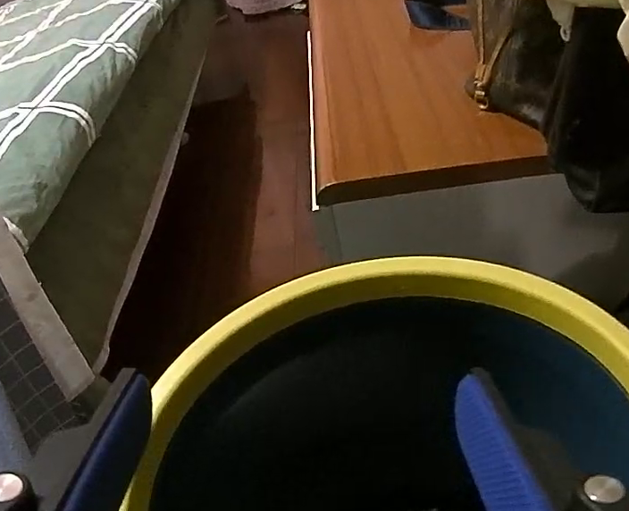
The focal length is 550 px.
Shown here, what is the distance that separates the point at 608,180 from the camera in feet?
1.017

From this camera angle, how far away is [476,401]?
10.4cm

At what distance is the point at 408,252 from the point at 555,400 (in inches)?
12.83

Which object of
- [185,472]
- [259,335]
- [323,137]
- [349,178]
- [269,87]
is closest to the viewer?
[185,472]

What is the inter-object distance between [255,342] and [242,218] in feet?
4.482

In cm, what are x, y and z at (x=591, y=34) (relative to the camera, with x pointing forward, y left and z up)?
(25.1, -14.9, 11.7)

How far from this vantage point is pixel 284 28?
2554mm

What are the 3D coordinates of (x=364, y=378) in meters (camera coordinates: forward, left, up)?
(0.281, -0.026, -0.064)

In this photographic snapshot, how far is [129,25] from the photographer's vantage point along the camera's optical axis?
111.1 cm

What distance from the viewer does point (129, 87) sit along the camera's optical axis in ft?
3.521

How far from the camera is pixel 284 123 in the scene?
1929mm

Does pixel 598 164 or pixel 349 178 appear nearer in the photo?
pixel 598 164

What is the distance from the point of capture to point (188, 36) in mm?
1520

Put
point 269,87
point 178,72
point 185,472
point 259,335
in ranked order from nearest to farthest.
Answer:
point 185,472
point 259,335
point 178,72
point 269,87

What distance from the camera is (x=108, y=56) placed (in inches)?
39.04

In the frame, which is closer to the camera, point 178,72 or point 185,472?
point 185,472

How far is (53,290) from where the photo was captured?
737 mm

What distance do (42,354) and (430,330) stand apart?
1.184 feet

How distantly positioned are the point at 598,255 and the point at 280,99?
5.516 ft

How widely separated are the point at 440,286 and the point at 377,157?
0.310 m

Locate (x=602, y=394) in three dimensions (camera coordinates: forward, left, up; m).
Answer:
(0.210, -0.125, -0.061)

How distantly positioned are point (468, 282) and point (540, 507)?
17.7 centimetres

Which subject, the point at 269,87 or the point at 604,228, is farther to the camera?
the point at 269,87
